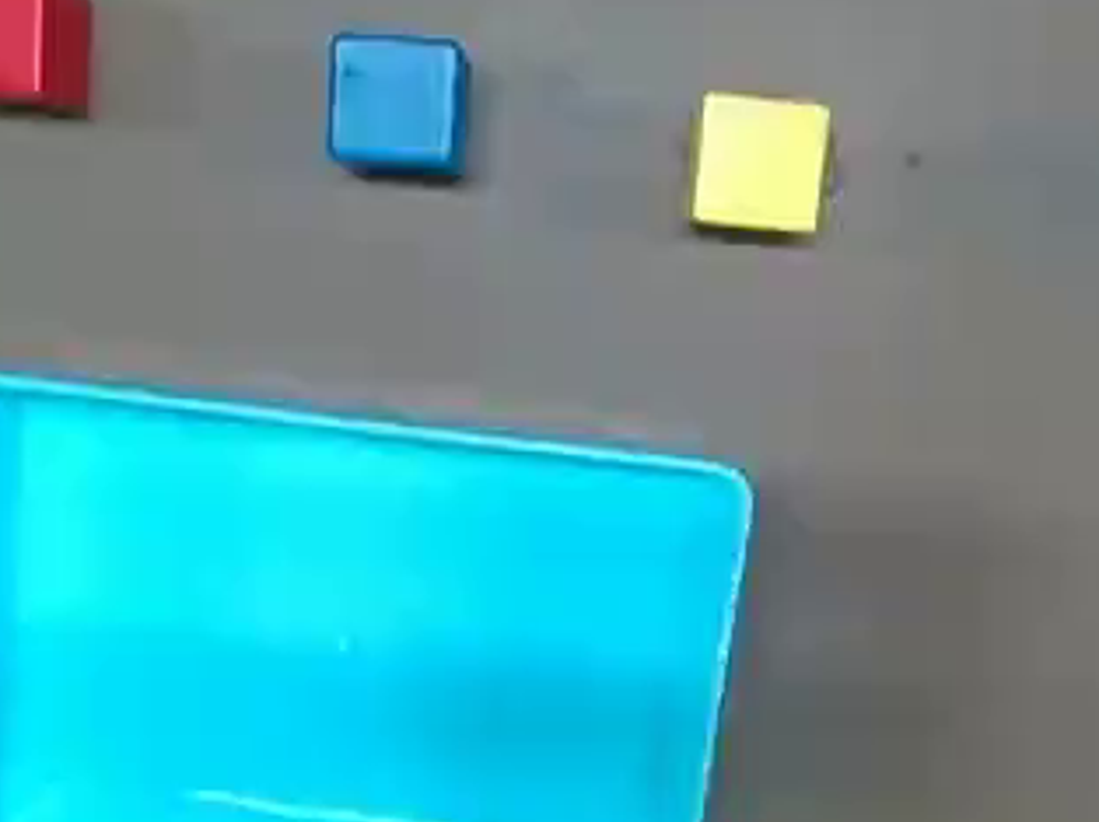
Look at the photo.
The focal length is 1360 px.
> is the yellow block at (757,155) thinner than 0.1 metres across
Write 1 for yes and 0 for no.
1
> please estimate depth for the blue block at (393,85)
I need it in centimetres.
That's 52.2 centimetres.
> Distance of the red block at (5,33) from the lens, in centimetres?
It's about 52.1 centimetres away.
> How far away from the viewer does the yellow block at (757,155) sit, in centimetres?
It's about 52.7 centimetres away.
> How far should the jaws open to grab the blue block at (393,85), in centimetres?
About 5.2 centimetres across.
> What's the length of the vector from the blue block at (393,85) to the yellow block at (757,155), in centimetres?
My estimate is 14.3 centimetres.
